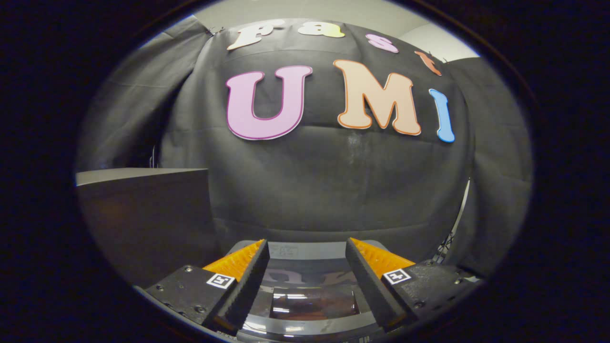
| point (329, 198) distance to camera | 41.8 centimeters. |
| point (278, 223) range from camera | 42.2 centimeters. |
| range to point (191, 131) | 37.4 centimeters. |
| Distance (point (391, 86), point (287, 238)) | 64.4 centimeters. |
